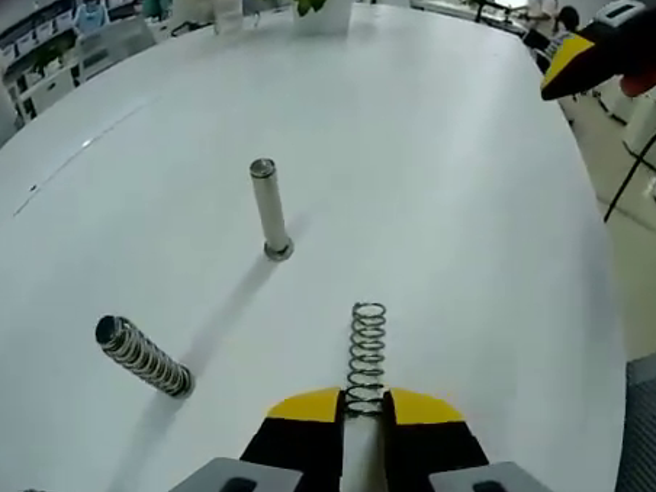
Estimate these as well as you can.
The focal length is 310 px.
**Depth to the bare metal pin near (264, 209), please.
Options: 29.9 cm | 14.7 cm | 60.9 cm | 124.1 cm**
14.7 cm

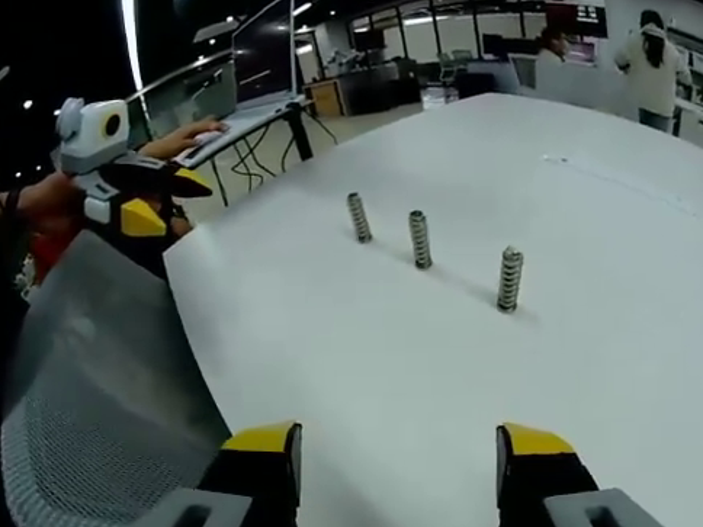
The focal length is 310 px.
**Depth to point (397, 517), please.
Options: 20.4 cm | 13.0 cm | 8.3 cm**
13.0 cm

